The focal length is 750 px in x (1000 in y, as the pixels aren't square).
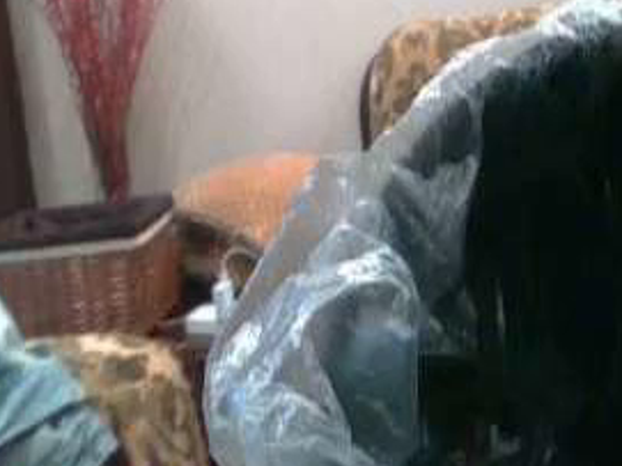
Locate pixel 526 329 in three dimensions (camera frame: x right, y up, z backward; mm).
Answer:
(61, -21, -217)

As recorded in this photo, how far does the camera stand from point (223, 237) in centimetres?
179.8

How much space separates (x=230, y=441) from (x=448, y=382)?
0.262 ft

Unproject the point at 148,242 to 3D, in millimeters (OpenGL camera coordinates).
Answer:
(-361, -14, -1618)

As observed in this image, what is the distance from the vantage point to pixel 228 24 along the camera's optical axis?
2245 millimetres

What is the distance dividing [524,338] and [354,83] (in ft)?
6.731

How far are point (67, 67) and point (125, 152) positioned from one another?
0.339 m

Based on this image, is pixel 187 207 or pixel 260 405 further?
pixel 187 207

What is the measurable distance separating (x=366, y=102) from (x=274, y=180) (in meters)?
0.349

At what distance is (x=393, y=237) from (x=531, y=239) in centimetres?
6.2

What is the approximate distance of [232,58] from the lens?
7.411ft

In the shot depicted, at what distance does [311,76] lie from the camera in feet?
7.368

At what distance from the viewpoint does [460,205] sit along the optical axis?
18.0 centimetres

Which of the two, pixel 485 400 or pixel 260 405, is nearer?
pixel 260 405

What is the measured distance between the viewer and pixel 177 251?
1837 mm

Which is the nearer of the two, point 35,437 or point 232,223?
point 35,437

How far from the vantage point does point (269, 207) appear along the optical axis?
5.843 feet

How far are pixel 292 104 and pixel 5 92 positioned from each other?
2.928 ft

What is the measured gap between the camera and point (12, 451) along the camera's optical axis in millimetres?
865

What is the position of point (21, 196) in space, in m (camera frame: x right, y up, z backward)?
(-0.928, 0.089, -2.320)

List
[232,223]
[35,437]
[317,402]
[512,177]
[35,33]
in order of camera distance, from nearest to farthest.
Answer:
[317,402]
[512,177]
[35,437]
[232,223]
[35,33]

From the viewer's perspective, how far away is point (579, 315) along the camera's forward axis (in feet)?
0.721

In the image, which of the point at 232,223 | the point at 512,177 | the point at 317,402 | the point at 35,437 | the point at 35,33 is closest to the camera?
the point at 317,402
